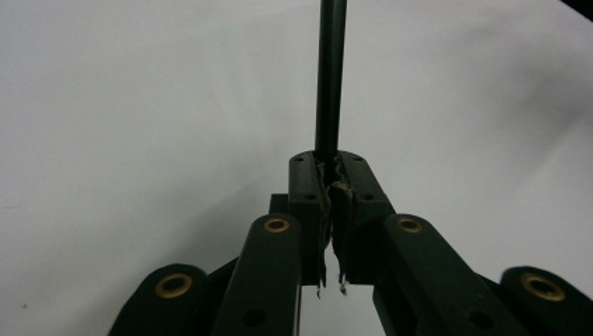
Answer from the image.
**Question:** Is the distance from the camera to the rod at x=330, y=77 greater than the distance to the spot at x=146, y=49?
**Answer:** no

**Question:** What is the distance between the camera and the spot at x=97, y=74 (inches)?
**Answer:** 6.4 in

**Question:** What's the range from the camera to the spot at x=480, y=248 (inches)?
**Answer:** 6.6 in

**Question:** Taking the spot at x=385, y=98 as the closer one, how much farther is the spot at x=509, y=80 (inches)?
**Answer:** 2.1 in

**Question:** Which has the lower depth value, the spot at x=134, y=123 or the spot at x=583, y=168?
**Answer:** the spot at x=134, y=123

